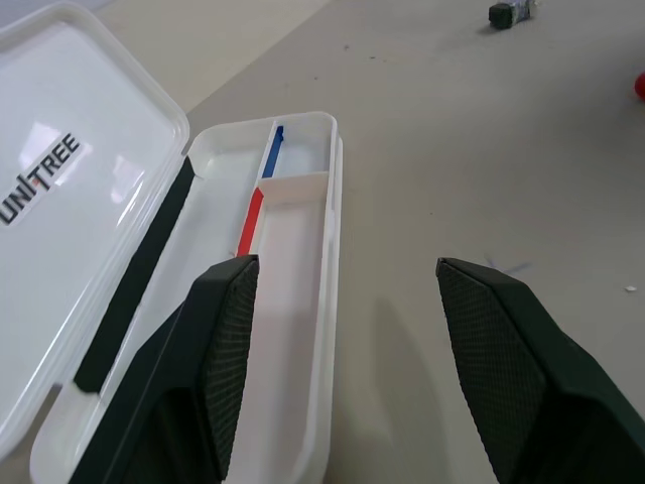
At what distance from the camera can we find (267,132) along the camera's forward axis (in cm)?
24.3

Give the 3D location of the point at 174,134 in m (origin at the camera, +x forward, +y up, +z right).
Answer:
(0.222, 0.061, -0.083)

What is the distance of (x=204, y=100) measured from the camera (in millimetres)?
339

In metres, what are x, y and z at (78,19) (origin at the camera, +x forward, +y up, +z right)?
(0.185, 0.106, -0.115)

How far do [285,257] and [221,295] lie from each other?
0.375 ft

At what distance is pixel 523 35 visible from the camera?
0.272 metres

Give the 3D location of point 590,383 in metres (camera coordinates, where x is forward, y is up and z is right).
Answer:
(0.059, -0.021, 0.041)

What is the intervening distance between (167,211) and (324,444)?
0.513 feet

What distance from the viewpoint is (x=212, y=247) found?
0.204m

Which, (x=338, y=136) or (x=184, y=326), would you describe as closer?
(x=184, y=326)

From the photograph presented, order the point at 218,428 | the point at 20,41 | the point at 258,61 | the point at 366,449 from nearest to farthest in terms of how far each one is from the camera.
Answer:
the point at 218,428 → the point at 366,449 → the point at 20,41 → the point at 258,61

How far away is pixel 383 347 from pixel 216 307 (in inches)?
3.20

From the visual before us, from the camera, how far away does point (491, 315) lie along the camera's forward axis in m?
0.073

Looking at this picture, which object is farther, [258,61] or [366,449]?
[258,61]

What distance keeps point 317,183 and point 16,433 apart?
0.494 feet

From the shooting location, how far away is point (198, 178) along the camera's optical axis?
0.815 feet

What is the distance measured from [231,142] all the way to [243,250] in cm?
10.0

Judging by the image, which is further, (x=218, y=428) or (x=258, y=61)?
(x=258, y=61)

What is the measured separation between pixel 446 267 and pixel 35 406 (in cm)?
14.3

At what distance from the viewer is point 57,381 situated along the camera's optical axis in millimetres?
143

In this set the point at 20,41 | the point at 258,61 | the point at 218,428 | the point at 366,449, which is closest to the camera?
the point at 218,428

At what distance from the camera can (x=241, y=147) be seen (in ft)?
0.836

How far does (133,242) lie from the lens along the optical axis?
0.181 metres
